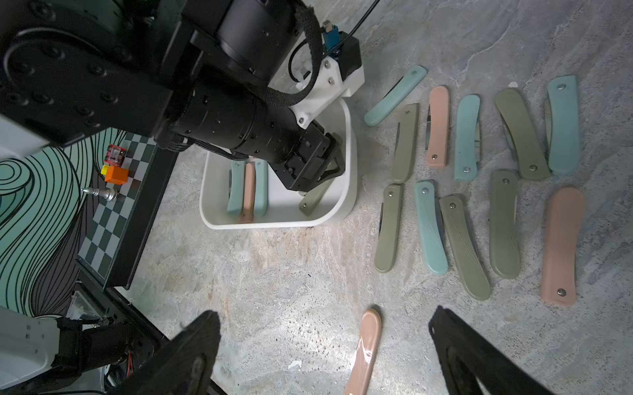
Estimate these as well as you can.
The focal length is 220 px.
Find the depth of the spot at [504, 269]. Approximately 20.9 cm.
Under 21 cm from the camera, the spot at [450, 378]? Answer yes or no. Yes.
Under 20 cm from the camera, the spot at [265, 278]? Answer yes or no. No.
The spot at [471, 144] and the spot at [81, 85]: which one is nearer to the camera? The spot at [81, 85].
